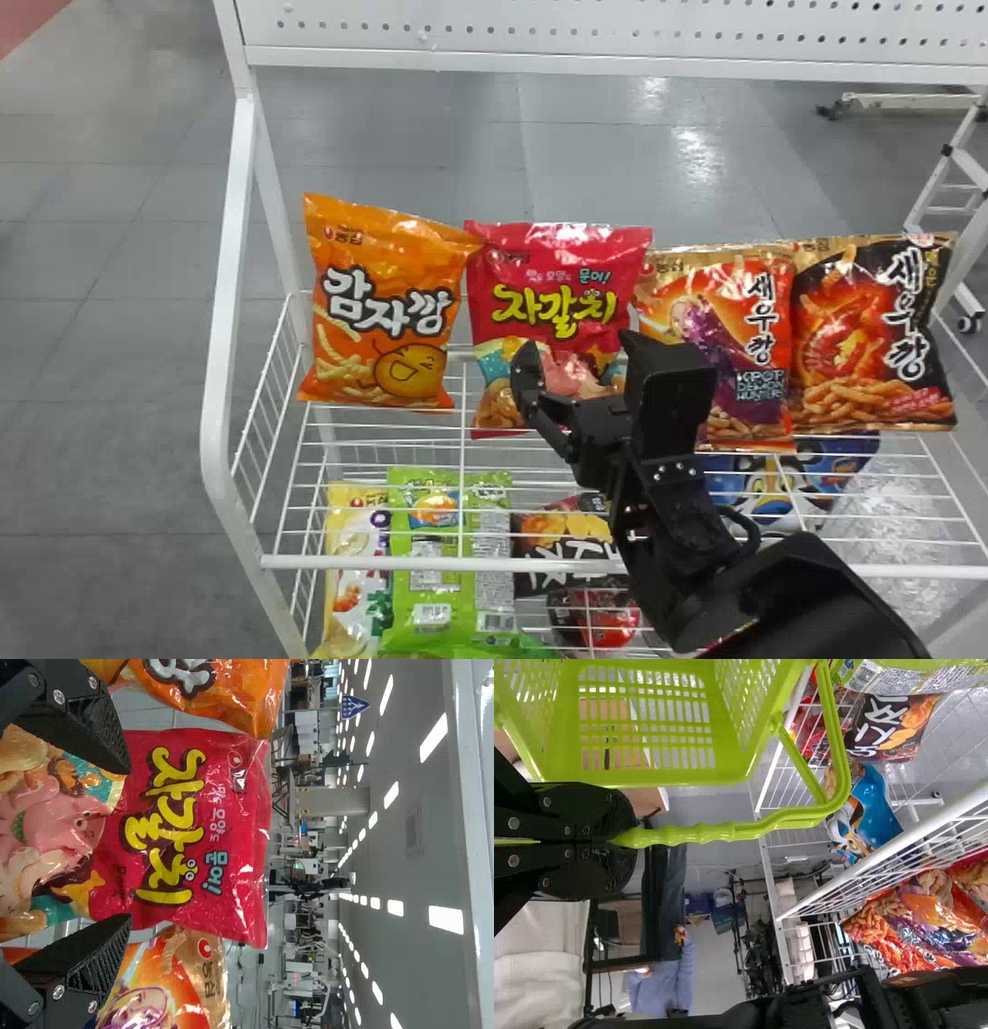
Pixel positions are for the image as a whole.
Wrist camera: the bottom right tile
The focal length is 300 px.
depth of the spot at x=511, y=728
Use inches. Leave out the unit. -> 9.1
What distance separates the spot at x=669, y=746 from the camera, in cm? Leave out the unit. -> 36.0
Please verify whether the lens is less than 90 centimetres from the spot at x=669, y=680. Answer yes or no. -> Yes.
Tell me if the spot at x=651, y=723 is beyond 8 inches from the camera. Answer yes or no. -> Yes.
